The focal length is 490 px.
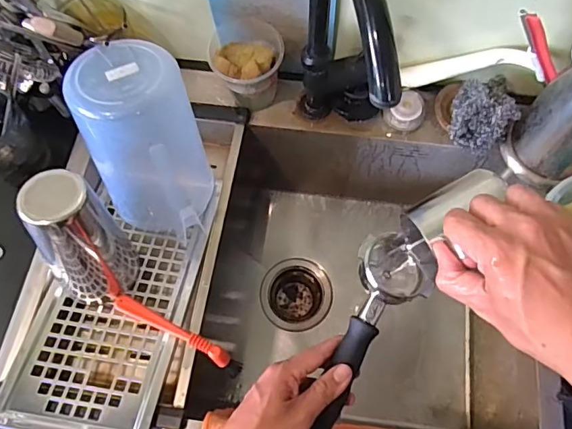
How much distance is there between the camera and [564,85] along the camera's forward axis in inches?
18.63

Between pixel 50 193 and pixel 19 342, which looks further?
pixel 19 342

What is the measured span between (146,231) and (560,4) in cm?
53.6

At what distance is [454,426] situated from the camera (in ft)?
2.269

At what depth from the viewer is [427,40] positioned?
562 mm

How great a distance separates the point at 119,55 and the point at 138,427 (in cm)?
36.9

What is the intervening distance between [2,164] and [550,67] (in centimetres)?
61.9

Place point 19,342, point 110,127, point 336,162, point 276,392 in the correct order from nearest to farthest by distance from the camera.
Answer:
1. point 276,392
2. point 110,127
3. point 19,342
4. point 336,162

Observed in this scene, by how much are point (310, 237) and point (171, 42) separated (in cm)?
37.0

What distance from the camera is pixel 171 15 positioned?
61.0 centimetres

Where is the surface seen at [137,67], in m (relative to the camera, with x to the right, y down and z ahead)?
(-0.146, -0.145, 0.477)

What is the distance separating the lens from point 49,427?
505mm

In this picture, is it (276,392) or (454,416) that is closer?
(276,392)

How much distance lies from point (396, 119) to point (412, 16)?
12.7cm

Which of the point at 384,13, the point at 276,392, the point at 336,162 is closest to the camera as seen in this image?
the point at 384,13

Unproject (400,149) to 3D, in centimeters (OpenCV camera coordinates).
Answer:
(15.4, -8.8, 63.9)

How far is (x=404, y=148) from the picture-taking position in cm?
63.6

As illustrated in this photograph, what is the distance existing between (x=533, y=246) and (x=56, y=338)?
486 millimetres

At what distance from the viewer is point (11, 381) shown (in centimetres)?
52.7

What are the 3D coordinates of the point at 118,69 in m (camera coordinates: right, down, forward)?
(-0.163, -0.141, 0.473)

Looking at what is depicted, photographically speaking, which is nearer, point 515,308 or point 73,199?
point 515,308

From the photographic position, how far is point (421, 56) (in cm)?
58.9

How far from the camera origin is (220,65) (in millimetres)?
549
